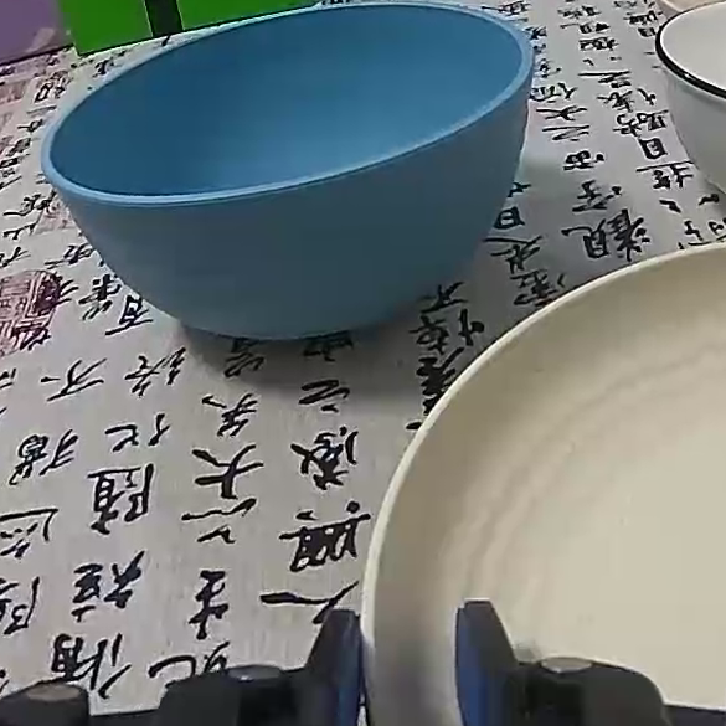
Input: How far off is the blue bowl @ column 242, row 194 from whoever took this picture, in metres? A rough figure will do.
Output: 0.21
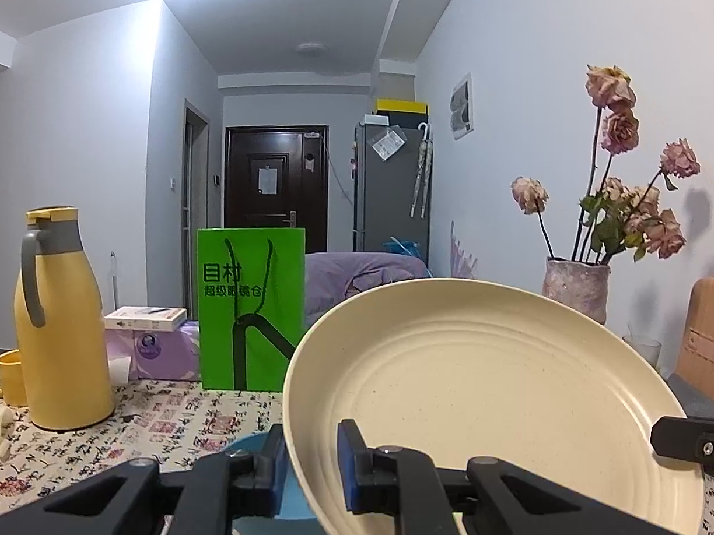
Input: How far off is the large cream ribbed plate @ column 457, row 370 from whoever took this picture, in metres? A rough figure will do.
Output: 0.21
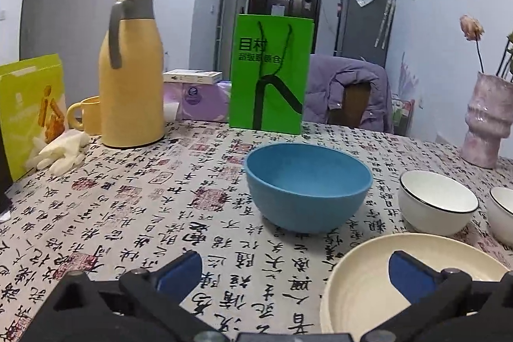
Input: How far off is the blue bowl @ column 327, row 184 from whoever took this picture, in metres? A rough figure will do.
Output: 0.41
